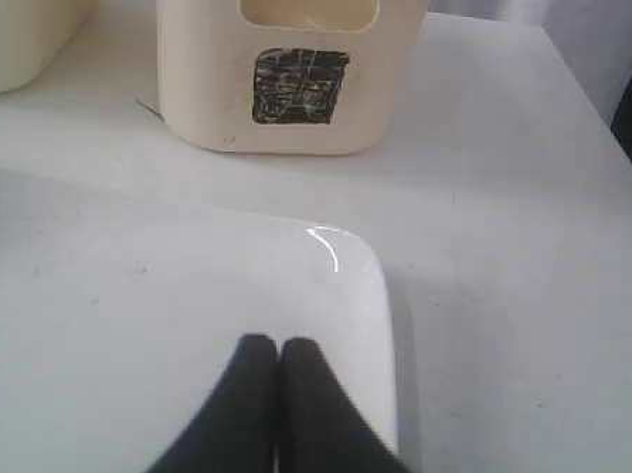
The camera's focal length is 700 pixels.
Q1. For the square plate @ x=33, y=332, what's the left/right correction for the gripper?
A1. 10.6 cm to the left

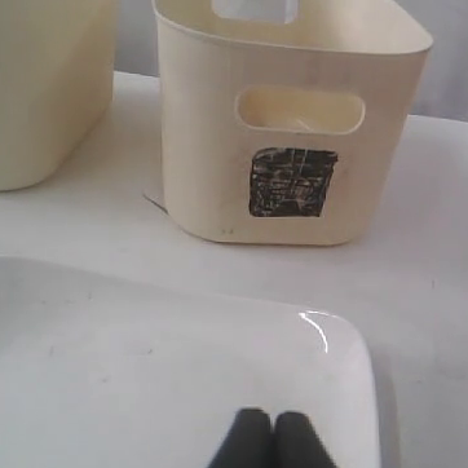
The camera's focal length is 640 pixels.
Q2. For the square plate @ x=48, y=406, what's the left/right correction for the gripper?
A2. 10.6 cm to the left

